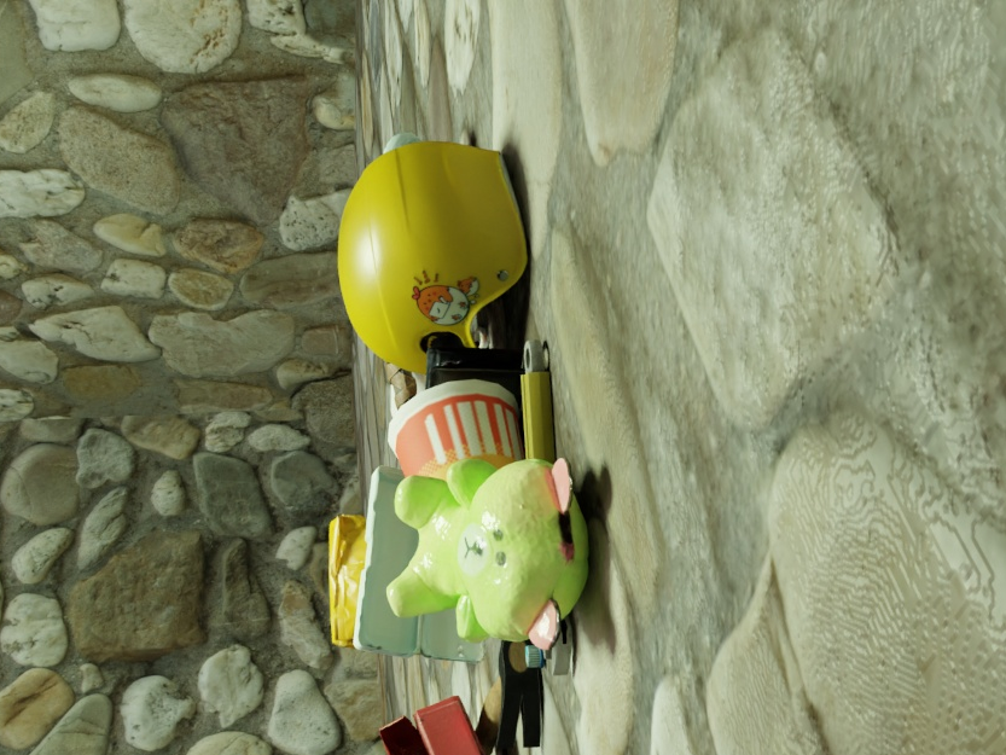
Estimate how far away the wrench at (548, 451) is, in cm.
90.7
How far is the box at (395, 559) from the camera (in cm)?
114.0
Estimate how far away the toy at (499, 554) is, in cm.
84.3
